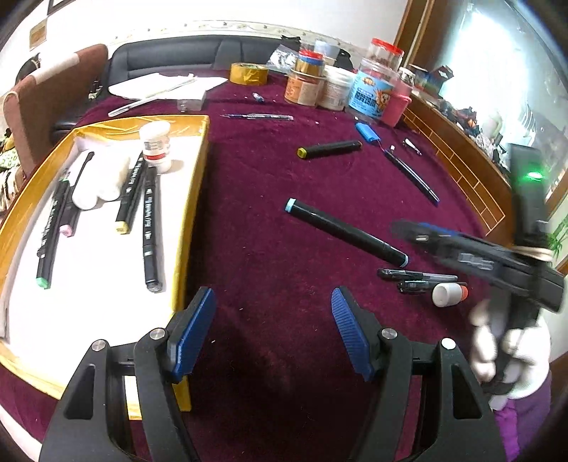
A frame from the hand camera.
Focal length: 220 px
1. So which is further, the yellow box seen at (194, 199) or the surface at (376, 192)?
The farther one is the surface at (376, 192).
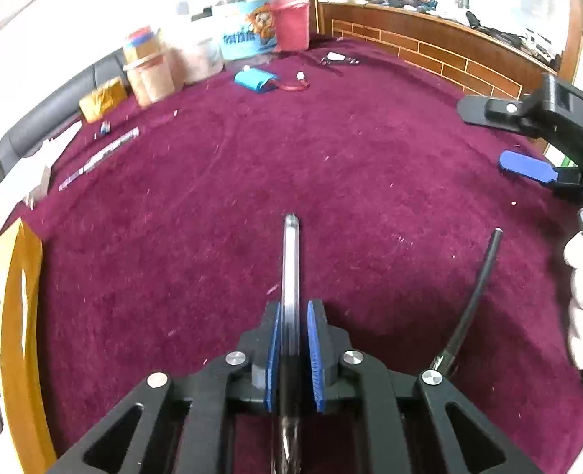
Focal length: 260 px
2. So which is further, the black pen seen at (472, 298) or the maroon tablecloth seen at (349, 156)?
The farther one is the maroon tablecloth.
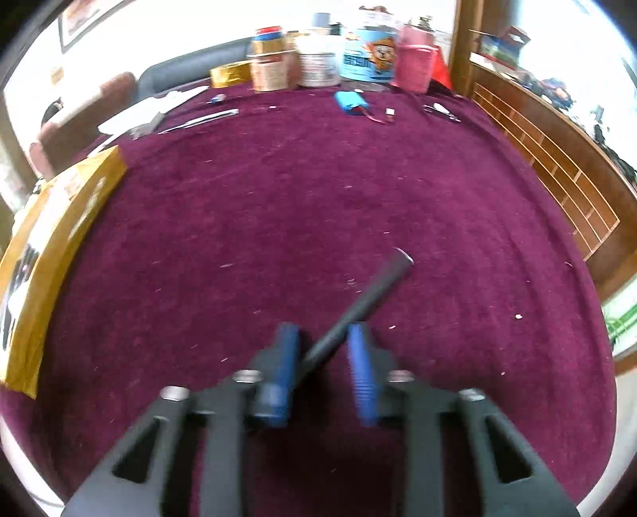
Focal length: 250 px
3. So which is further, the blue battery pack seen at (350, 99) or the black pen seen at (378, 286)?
The farther one is the blue battery pack.
